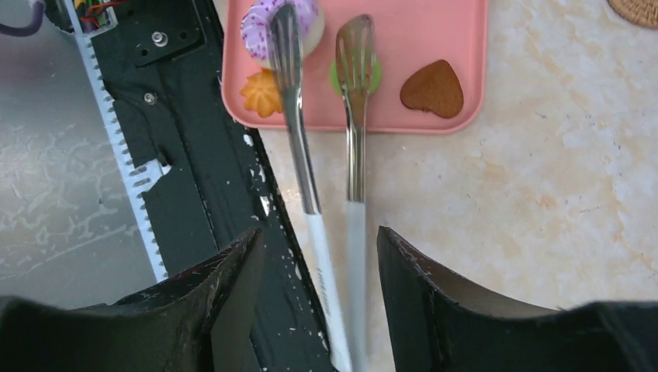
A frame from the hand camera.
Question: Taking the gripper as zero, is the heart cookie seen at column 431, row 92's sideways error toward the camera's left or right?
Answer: Right

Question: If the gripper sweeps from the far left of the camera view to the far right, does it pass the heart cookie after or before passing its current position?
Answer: After

